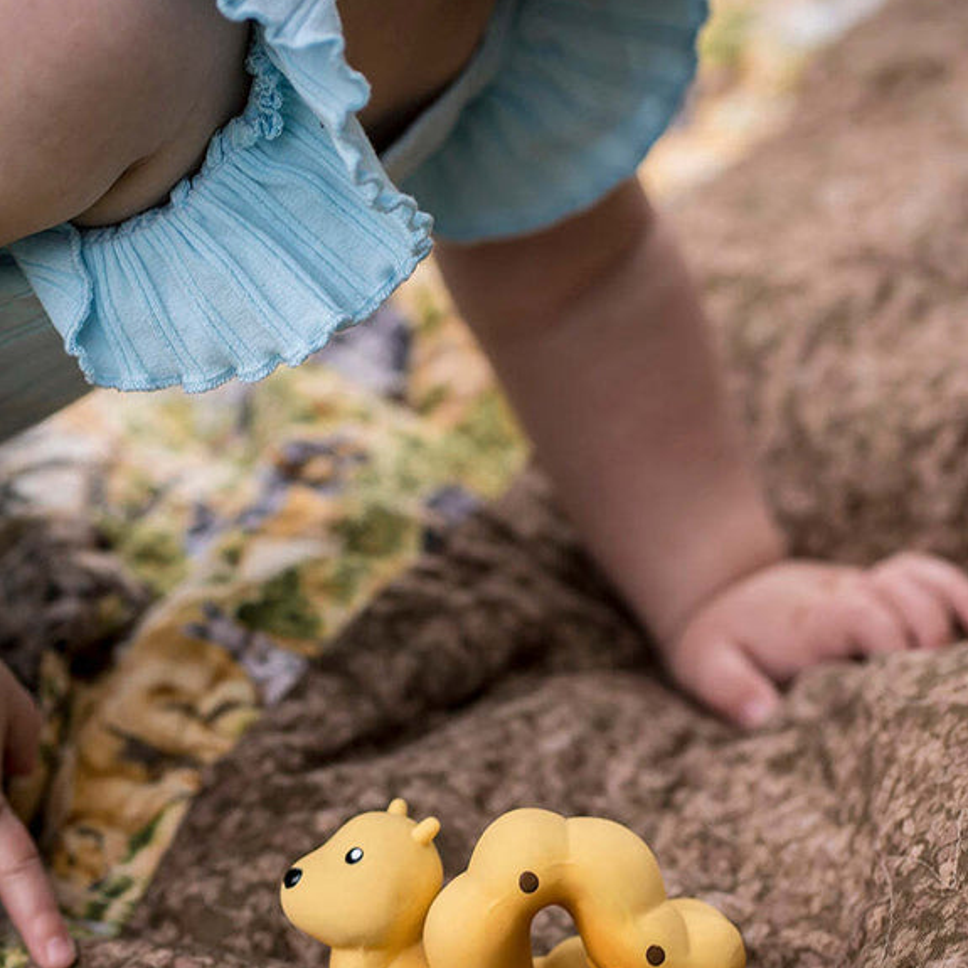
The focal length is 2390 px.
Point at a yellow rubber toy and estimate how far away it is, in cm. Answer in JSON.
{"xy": [489, 925], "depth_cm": 64.0}
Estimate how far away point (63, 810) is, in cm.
83.7
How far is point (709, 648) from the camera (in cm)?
91.6
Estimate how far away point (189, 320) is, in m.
0.729
